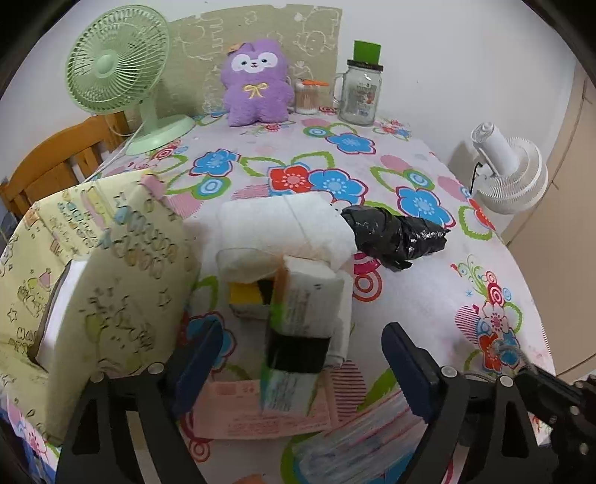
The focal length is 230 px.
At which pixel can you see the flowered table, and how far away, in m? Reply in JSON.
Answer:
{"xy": [428, 298], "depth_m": 0.172}

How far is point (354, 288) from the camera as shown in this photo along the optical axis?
0.177 meters

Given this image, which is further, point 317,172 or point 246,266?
point 317,172

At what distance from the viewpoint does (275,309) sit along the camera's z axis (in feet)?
0.294

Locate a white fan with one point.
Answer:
[510, 171]

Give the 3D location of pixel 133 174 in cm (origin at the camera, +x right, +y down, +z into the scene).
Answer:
(-10.2, -5.3, 10.6)

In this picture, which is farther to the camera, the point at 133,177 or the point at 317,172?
the point at 317,172

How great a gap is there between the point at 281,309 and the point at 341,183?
0.706 ft

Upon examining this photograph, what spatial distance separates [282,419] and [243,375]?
0.039 m

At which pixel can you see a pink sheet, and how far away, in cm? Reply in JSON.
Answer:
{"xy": [238, 410], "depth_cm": 11.4}

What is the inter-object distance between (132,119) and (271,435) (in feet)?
2.373

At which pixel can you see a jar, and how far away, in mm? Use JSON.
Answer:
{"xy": [361, 93], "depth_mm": 345}

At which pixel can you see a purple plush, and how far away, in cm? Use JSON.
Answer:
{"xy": [257, 82], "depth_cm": 32.7}

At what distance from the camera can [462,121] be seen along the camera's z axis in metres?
0.490

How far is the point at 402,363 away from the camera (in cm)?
8.2

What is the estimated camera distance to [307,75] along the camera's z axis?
412mm

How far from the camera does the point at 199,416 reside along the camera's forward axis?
11.2 cm

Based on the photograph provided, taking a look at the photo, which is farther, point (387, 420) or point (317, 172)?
point (317, 172)

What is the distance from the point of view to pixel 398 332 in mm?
93

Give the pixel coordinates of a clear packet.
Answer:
(350, 439)

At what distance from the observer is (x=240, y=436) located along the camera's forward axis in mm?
105

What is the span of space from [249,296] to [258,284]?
0.010 meters

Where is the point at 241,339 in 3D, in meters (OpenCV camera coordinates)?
(-0.041, 0.055, 0.150)
